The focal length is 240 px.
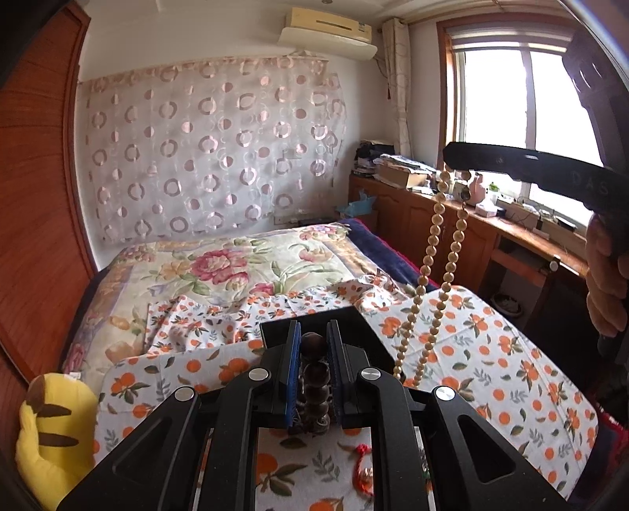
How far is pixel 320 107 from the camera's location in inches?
69.79

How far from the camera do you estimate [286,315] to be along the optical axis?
30.45 inches

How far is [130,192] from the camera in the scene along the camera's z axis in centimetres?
146.3

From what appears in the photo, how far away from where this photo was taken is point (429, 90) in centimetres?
149.0

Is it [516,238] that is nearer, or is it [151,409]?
[151,409]

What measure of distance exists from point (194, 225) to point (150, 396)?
6.171ft

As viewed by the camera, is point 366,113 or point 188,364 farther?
point 366,113

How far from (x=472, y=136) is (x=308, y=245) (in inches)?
64.14

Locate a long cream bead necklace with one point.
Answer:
(431,244)

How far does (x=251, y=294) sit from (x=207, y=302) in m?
0.17

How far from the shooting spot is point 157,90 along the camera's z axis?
118.0 centimetres

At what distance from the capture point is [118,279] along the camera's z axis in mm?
808

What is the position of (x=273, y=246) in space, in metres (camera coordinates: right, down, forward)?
(-0.207, -0.106, 1.219)

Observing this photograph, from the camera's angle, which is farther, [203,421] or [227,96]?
[227,96]

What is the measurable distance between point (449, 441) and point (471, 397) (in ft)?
0.93

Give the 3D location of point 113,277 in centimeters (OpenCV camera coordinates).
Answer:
(-90.9, 4.6, 81.4)

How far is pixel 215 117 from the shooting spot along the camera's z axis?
1.51 m

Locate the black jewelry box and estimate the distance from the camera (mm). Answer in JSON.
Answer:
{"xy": [275, 332], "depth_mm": 282}

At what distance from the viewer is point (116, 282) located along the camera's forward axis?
78.5 cm
